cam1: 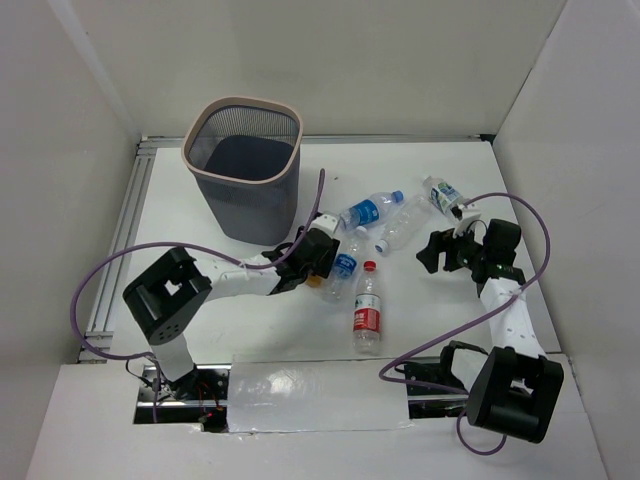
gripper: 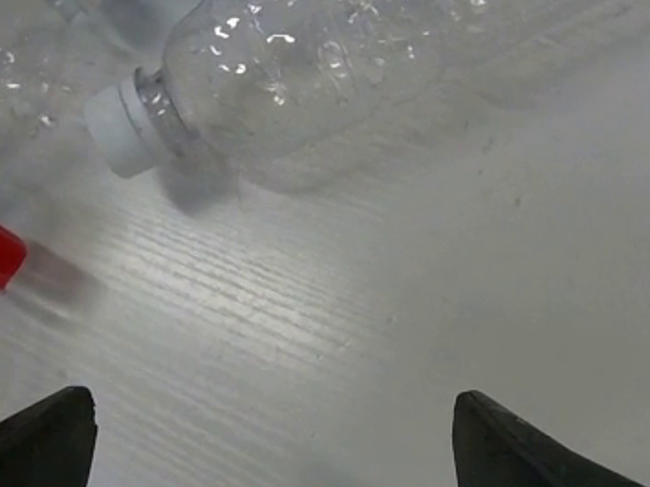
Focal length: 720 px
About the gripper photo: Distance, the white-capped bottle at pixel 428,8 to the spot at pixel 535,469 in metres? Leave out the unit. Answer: 0.21
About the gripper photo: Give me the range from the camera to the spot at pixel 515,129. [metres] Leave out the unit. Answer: 0.26
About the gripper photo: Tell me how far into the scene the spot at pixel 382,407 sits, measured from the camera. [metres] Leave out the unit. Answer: 0.24
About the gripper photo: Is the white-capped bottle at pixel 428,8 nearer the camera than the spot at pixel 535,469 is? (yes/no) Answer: No.
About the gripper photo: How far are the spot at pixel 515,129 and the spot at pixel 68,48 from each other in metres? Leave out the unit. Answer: 0.18
